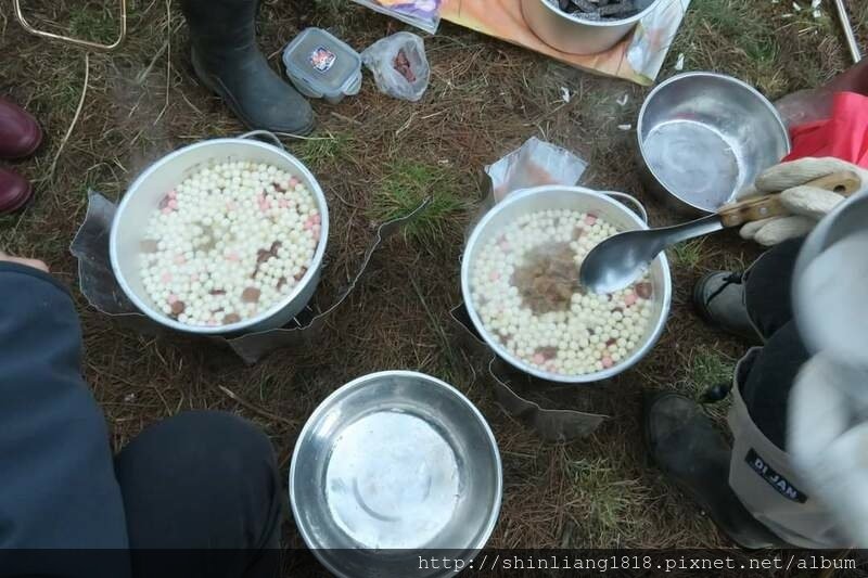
- check: width of the metal bucket at pixel column 167, row 181 < 2 feet?
A) No
B) Yes
- B
- Work out whether the plastic container with lid or the large metal ladle is the more distant one.
A) the plastic container with lid
B) the large metal ladle
- A
- would the empty metal bowl at pixel column 394, row 475 be more than 0.5 feet across
A) No
B) Yes
- B
- Please work out how wide the plastic container with lid is.
A) 0.2 feet
B) 0.4 feet
- B
